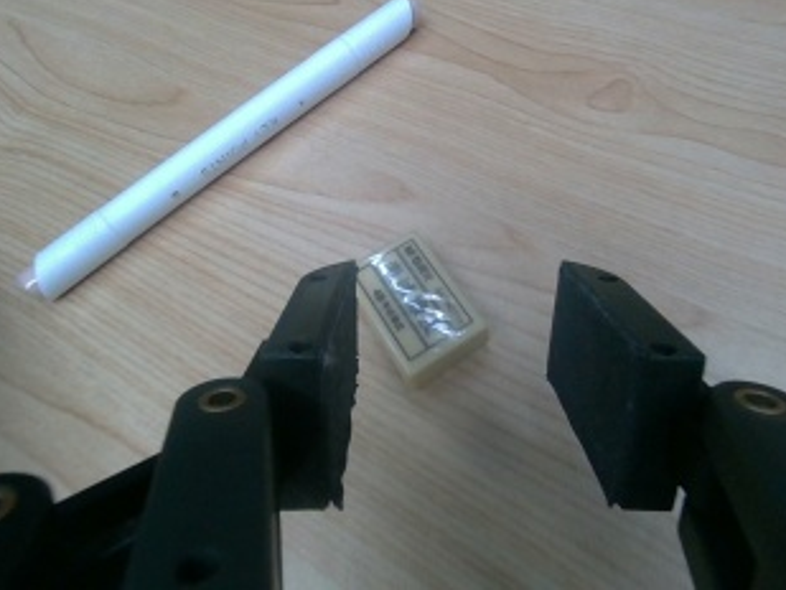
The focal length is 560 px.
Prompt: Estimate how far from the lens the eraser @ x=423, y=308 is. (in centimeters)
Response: 13.0

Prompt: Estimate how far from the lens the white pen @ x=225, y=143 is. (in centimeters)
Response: 16.5

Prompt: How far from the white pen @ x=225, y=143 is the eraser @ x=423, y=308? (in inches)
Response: 3.3

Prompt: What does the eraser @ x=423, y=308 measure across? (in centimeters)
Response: 2.2

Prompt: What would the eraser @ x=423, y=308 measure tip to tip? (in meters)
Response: 0.033

